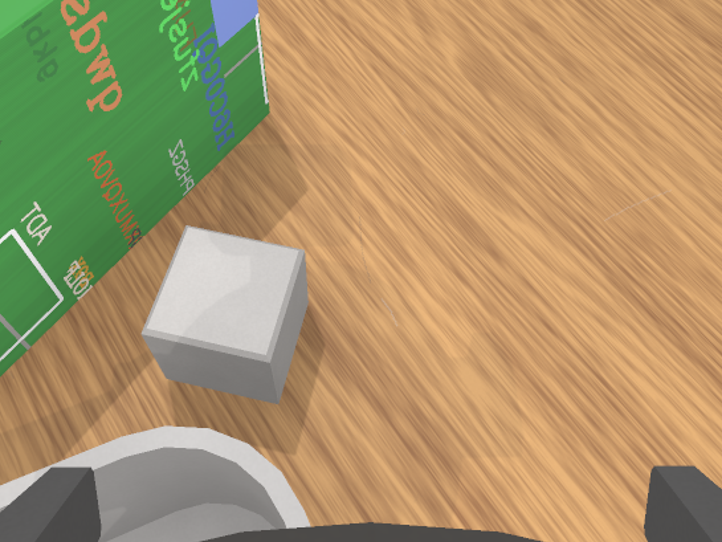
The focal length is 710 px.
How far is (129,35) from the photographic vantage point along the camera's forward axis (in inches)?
7.13

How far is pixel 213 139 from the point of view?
24.1cm

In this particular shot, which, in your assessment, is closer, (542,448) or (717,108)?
(542,448)

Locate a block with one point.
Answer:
(229, 314)

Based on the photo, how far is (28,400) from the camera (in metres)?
0.207

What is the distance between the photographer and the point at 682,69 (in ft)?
0.930

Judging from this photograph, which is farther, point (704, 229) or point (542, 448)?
point (704, 229)

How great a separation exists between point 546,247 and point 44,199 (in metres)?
0.156

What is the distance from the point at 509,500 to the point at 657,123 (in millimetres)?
156

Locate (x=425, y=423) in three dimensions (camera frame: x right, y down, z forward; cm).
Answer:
(1.9, 4.5, 20.8)

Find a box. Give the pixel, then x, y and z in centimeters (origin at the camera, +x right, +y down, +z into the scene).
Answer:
(40, 123), at (-7.8, -3.6, 17.1)

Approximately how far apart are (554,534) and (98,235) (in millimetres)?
158

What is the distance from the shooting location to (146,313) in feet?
0.730

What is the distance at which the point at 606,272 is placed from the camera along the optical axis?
0.236 meters

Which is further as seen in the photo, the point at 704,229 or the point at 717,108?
the point at 717,108

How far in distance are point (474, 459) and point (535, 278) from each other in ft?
0.212

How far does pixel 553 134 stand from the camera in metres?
0.265

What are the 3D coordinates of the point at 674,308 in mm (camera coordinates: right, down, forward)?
(102, 12, 230)

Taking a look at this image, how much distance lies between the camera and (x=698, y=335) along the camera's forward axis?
225 millimetres
